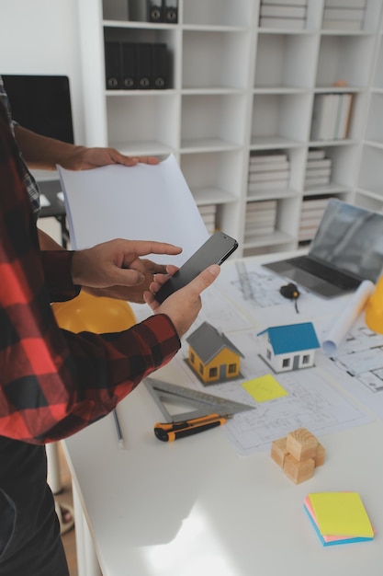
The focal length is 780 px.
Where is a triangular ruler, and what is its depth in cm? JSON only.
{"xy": [189, 401], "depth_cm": 146.7}
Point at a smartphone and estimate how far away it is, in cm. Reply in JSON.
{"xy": [199, 263], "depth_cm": 133.9}
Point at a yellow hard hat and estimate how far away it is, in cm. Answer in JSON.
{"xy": [94, 314], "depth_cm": 152.1}
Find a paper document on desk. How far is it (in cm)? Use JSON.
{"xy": [133, 206], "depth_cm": 162.5}
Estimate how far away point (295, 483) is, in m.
1.30
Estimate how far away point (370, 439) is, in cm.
139.9
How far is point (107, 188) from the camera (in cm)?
163.6
